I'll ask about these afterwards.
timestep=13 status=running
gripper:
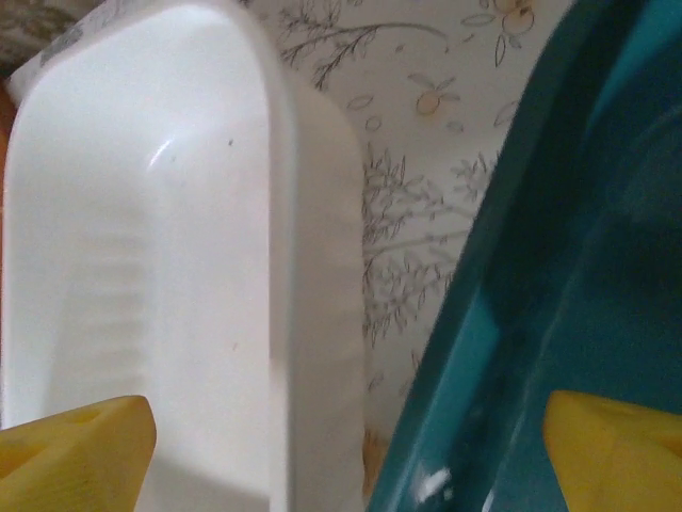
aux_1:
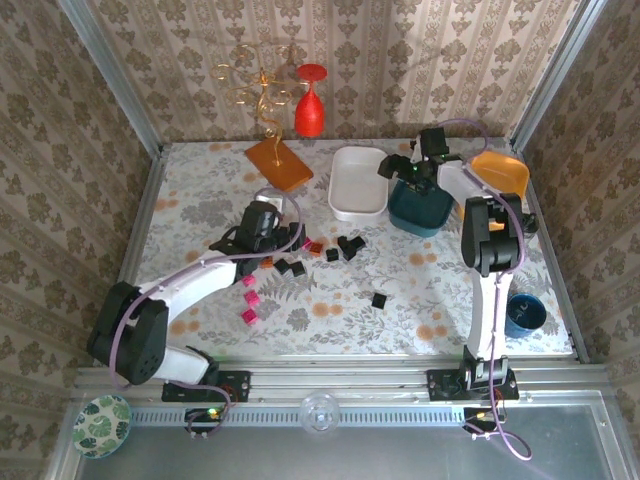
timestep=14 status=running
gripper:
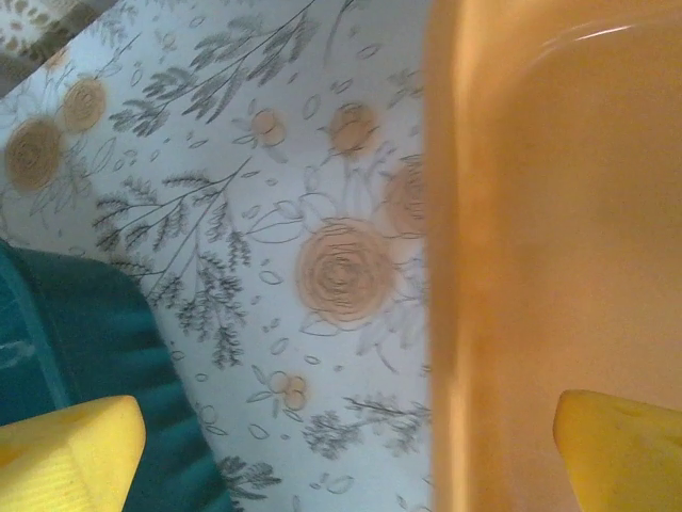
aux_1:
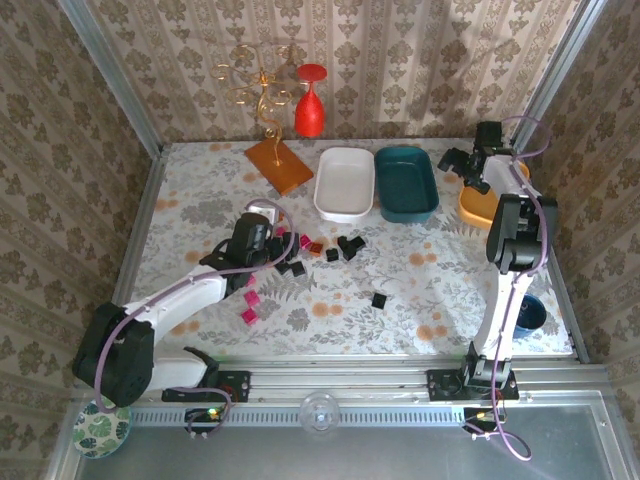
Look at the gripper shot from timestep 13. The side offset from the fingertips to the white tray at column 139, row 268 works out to 11.7 centimetres left.
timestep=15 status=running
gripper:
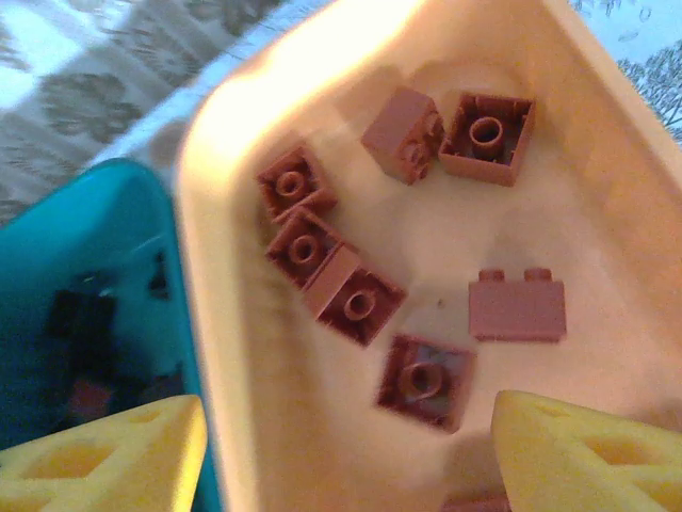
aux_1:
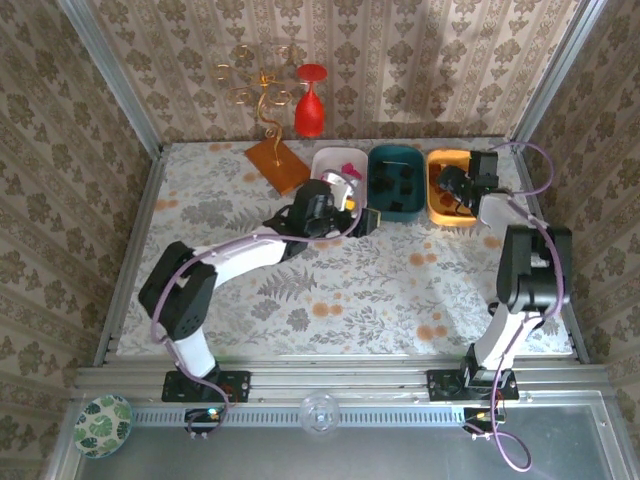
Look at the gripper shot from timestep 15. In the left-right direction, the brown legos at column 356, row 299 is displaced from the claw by 0.5 centimetres right.
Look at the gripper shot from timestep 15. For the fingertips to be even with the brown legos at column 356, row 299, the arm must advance 8.8 centimetres.
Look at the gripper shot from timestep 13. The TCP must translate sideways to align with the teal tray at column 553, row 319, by 6.2 centimetres right.
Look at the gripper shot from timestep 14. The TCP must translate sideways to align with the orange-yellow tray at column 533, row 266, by 6.0 centimetres right.
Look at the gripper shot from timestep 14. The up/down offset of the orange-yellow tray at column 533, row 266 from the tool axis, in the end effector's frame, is 1.2 centimetres up.
